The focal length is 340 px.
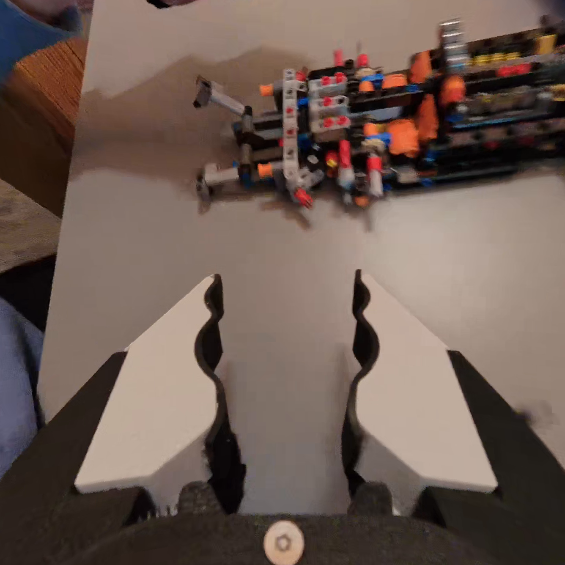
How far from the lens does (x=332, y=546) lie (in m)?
0.046

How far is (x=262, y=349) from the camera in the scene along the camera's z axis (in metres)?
0.200

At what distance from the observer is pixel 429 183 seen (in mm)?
212

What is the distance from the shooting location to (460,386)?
0.257 ft

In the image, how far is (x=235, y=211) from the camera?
0.241 meters

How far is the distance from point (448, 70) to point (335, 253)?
0.352 ft

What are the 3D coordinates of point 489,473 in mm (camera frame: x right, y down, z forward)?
(38, 36, 59)

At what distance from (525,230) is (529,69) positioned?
0.086 meters

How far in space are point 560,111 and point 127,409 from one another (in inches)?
10.02

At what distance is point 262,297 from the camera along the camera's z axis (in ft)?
0.698

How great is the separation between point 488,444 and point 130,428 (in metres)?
0.073

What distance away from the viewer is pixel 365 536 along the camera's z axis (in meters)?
0.047

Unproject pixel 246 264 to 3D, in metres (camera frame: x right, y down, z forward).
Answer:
(-0.023, -0.010, 0.224)

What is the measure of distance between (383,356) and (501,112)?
17.8 cm

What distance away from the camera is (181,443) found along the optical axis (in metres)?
0.065

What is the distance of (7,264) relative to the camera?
132.7 centimetres

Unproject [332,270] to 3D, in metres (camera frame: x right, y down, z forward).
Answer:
(0.031, -0.006, 0.210)
